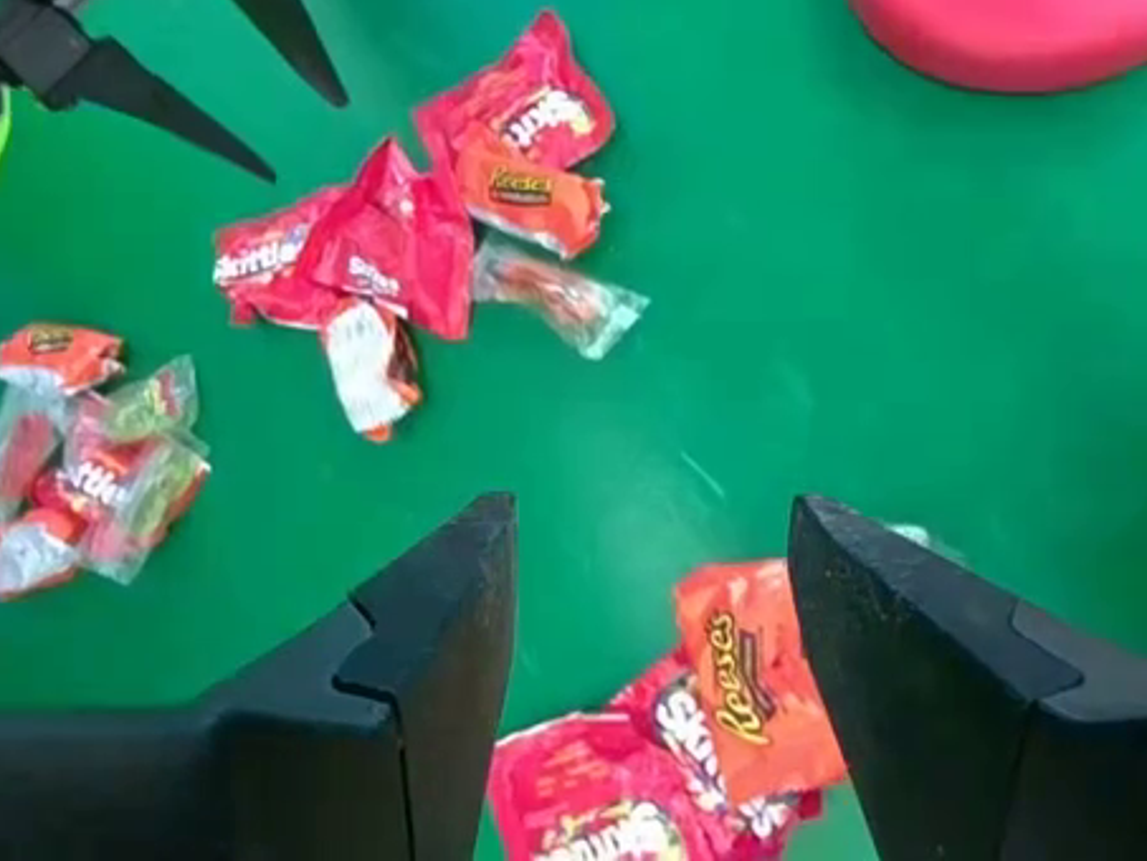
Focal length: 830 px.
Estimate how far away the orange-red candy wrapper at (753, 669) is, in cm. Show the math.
Real size ≈ 7.8 cm
Endpoints: (722, 564), (789, 790)
Size in the image = √((789 - 722)² + (790 - 564)²) = 236 px
Distance = focal length × real size / size in the image = 830 × 7.8 / 236 = 27.4 cm
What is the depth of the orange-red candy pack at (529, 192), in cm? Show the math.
Real size ≈ 3.1 cm
Endpoints: (509, 234), (542, 165)
Size in the image = √((542 - 509)² + (234 - 165)²) = 76 px
Distance = focal length × real size / size in the image = 830 × 3.1 / 76 = 33.9 cm
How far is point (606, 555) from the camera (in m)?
0.328
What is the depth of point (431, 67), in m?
0.393
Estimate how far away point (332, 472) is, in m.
0.373
